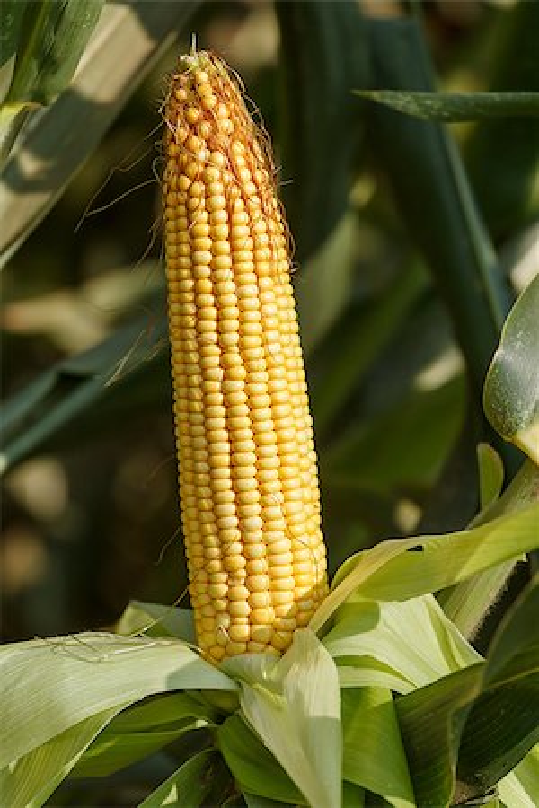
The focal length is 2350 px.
Q1. Width of the corn on the cob please.
(A) 3.9cm
(B) 6.5cm
A1. (A) 3.9cm

Q2. What's the real length of the corn on the cob, longest dimension?
(A) 8.9cm
(B) 18.8cm
A2. (B) 18.8cm

Q3. Length of the straight line joining the green husk leaf at (x=399, y=641) and the corn on the cob at (x=234, y=376)?
(A) 4.9cm
(B) 9.7cm
A3. (B) 9.7cm

Q4. distance from camera to the green husk leaf at (x=399, y=641)?
(A) 117.1cm
(B) 43.9cm
(C) 71.7cm
A4. (C) 71.7cm

